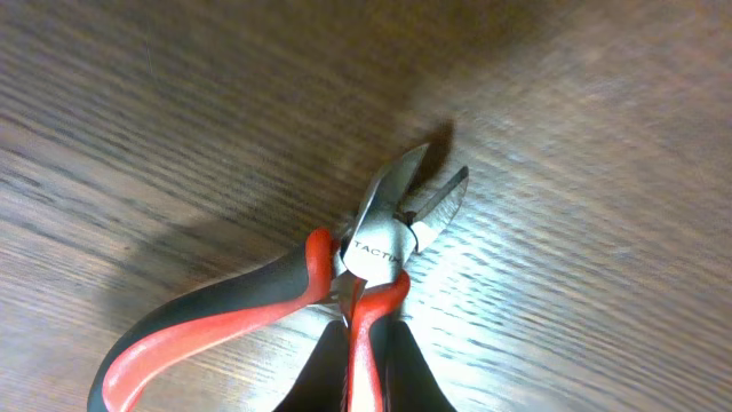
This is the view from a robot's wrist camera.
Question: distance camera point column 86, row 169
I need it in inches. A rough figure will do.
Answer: Roughly 3 inches from the viewpoint.

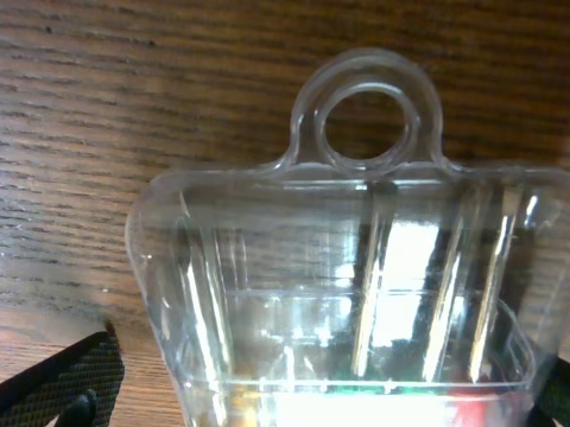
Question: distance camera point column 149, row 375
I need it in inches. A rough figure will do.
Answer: Roughly 4 inches from the viewpoint.

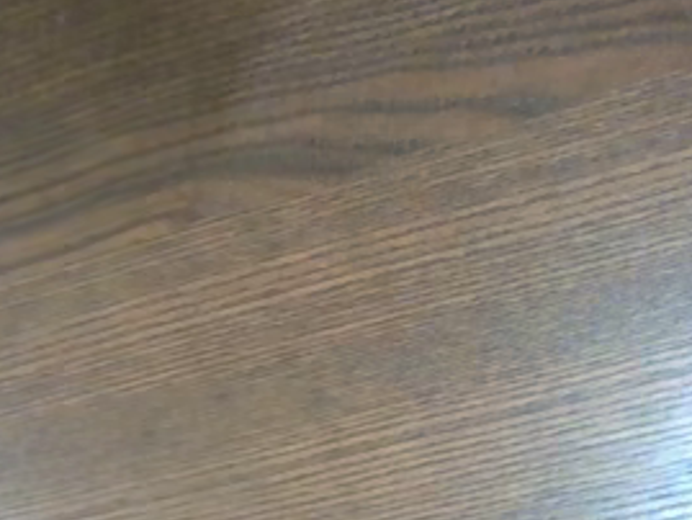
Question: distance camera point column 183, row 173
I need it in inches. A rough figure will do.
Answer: Roughly 9 inches from the viewpoint.

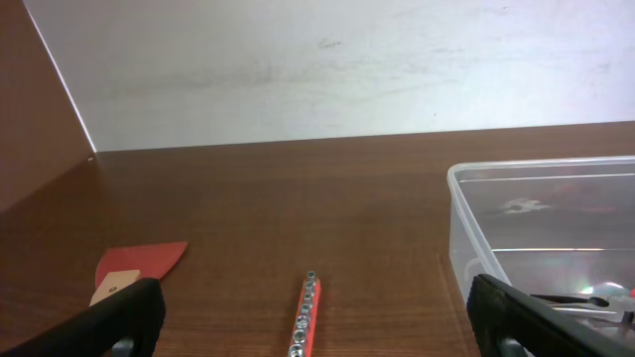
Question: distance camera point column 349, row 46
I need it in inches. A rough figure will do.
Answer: Roughly 22 inches from the viewpoint.

